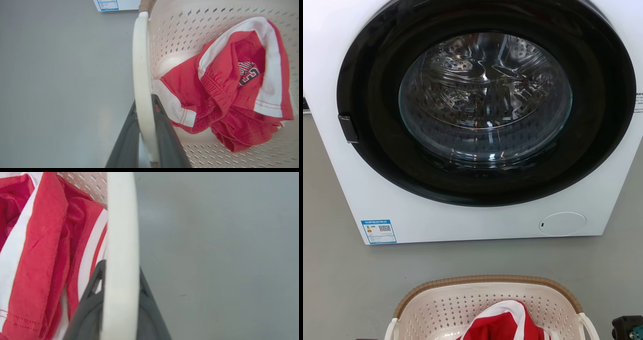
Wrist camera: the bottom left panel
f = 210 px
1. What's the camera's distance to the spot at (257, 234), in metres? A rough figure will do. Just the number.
0.39
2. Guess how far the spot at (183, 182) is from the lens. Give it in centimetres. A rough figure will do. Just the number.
42
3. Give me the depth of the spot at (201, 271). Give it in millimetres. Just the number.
388
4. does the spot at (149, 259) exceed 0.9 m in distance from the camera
No.
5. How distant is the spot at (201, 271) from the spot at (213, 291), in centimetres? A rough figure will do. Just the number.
4
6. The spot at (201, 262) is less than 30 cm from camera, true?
No.
